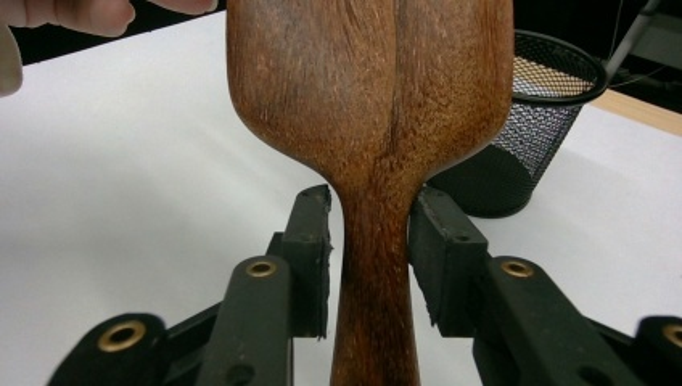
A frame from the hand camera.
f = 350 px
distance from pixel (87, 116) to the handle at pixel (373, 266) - 347mm
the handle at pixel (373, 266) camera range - 88mm
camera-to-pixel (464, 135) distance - 92mm
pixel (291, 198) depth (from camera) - 257mm
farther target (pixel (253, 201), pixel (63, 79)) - pixel (63, 79)
